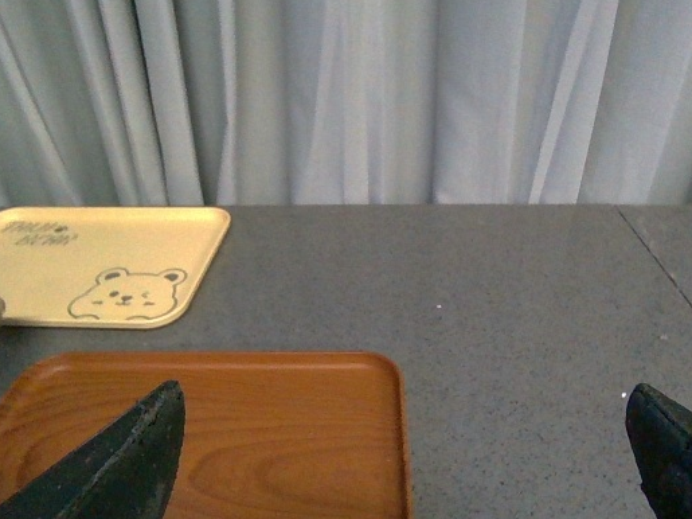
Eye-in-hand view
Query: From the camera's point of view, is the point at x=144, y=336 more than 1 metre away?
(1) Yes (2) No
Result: (2)
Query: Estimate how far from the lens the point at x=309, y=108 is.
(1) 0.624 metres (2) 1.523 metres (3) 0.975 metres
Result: (1)
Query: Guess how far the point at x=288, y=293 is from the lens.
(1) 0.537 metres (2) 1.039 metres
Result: (1)
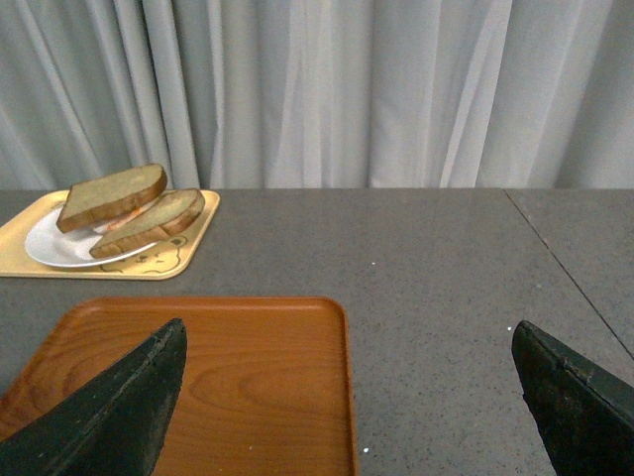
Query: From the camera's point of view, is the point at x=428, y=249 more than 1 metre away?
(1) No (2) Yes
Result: (1)
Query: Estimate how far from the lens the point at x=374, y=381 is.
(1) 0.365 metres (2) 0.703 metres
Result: (1)
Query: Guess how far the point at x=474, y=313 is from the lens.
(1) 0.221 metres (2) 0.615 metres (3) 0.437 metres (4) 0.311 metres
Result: (3)
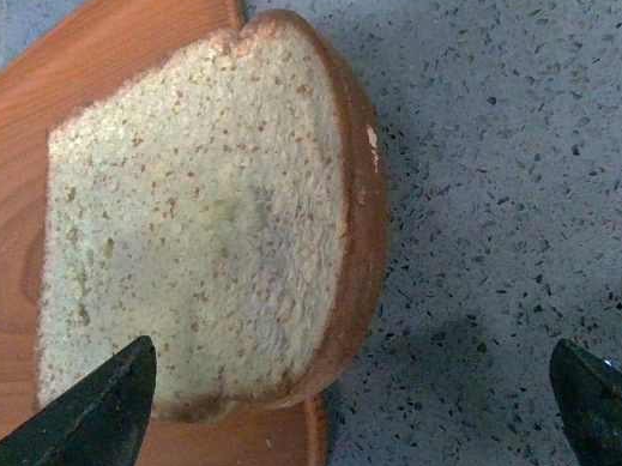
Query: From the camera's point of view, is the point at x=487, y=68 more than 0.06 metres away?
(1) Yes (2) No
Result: (1)
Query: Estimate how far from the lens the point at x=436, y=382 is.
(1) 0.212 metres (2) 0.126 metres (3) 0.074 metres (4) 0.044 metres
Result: (2)
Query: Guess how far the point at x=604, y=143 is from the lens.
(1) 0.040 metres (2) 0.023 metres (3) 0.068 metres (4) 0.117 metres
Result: (4)
